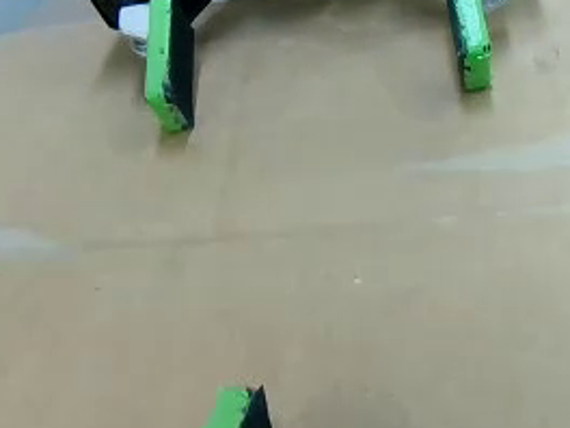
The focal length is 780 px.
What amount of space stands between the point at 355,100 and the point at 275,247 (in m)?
0.056

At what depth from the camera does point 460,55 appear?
20.6 cm

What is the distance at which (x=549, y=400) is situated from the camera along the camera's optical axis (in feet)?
0.466

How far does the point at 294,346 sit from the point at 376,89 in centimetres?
8.8

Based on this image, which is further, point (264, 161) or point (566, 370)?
point (264, 161)

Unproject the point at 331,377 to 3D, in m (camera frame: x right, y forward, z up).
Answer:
(0.009, 0.158, -0.033)

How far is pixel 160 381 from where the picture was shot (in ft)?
0.543

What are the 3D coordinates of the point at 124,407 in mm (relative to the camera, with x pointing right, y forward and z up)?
(-36, 163, -41)

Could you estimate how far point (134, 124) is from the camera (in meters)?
0.234

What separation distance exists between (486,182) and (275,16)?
11.3cm

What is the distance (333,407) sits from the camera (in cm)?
15.3

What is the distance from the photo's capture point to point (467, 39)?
0.204 meters

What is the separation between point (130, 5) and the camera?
247mm

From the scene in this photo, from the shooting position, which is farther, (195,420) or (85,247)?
(85,247)

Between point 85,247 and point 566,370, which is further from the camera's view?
point 85,247

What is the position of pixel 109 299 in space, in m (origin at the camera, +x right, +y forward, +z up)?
(-0.043, 0.186, -0.020)

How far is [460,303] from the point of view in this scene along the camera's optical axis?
16.3 cm

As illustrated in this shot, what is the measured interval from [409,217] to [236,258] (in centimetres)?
4.2

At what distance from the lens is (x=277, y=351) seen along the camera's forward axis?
0.165 metres

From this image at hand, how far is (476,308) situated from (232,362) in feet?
0.175
